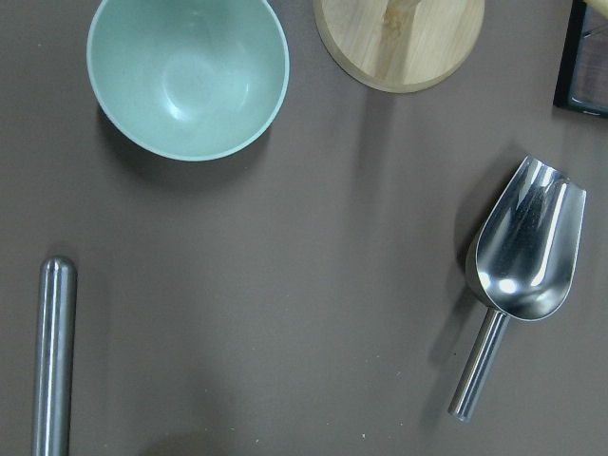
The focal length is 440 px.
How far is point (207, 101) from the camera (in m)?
0.352
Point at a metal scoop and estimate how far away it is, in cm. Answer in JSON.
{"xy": [522, 252], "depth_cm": 38.8}
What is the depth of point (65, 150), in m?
0.343
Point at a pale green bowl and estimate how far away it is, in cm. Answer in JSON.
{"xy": [188, 75], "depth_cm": 34.8}
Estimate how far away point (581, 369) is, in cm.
43.5
